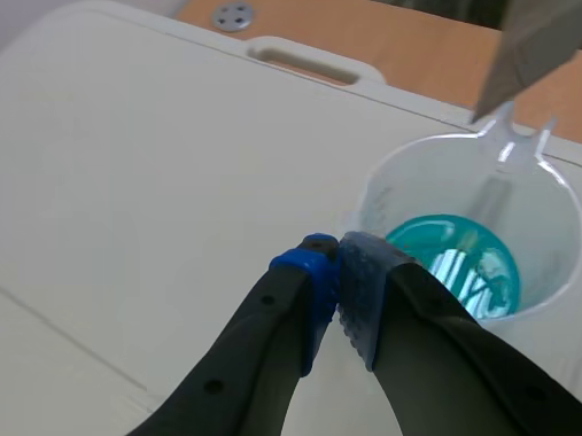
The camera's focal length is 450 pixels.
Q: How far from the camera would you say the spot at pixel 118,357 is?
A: 0.272 metres.
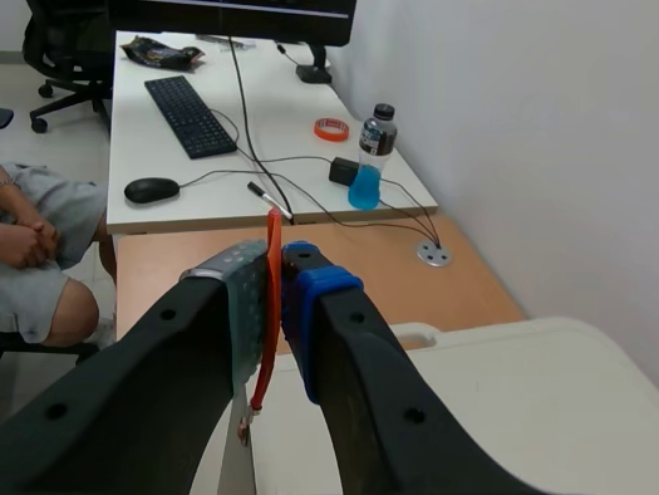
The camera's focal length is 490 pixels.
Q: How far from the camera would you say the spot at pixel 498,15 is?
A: 0.891 metres.
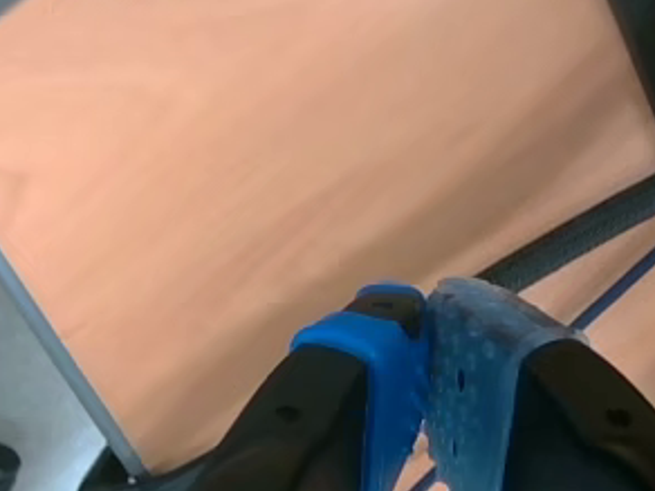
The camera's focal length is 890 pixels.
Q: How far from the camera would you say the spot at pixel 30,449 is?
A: 1.160 metres.
